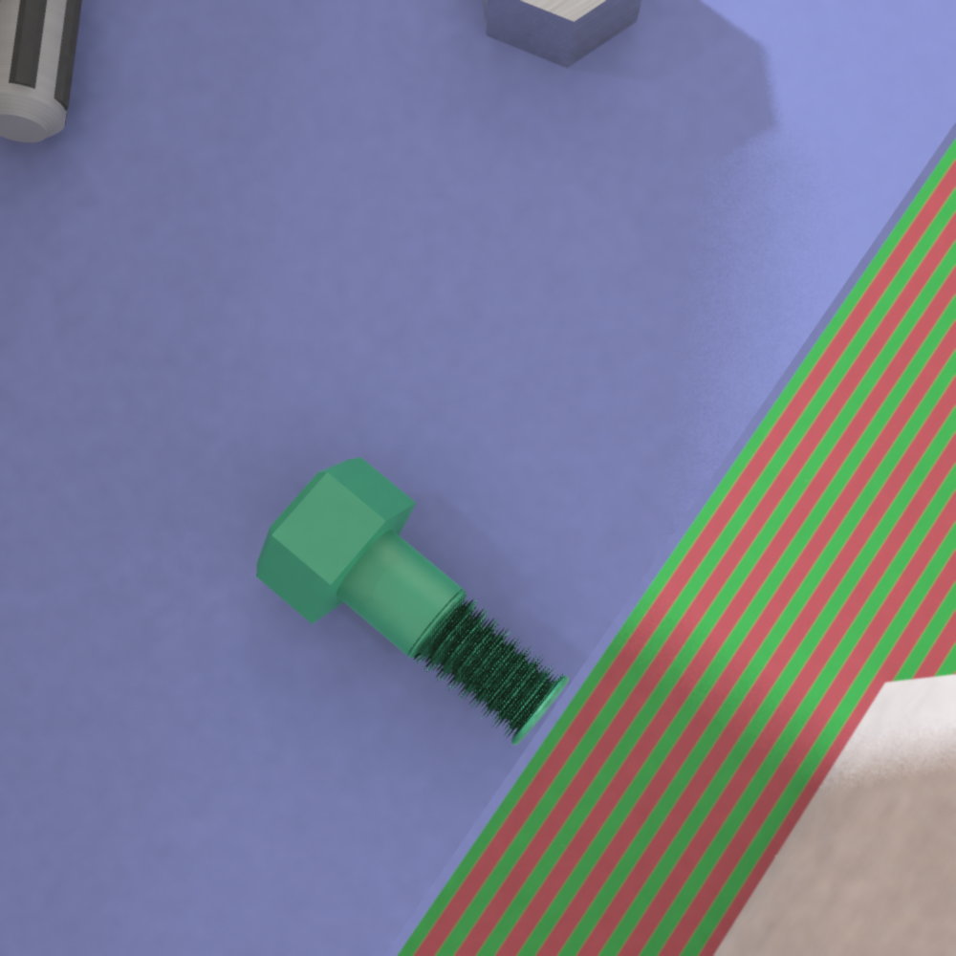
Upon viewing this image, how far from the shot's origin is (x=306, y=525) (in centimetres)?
20.3

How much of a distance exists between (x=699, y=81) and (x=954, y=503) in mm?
720

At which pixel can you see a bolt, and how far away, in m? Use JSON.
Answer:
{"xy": [396, 590], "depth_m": 0.206}

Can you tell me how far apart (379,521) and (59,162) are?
0.354ft

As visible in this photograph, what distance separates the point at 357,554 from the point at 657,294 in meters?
0.084

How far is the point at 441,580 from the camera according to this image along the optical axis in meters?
0.209

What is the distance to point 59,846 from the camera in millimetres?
216

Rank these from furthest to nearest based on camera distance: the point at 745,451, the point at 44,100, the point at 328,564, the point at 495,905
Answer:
1. the point at 745,451
2. the point at 495,905
3. the point at 44,100
4. the point at 328,564

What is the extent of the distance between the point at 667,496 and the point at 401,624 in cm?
6.0

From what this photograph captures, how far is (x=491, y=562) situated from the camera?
0.745 ft

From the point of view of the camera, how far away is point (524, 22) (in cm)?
24.0

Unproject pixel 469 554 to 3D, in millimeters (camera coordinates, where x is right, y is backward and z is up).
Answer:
(-2, -227, -15)

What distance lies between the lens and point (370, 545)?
0.207m

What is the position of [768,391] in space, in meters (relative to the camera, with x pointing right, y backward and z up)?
(0.057, -0.235, 0.017)

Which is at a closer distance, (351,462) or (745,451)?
(351,462)

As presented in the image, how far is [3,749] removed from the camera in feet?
0.719

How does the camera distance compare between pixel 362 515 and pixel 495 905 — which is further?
pixel 495 905

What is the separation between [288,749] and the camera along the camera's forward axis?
0.220 meters
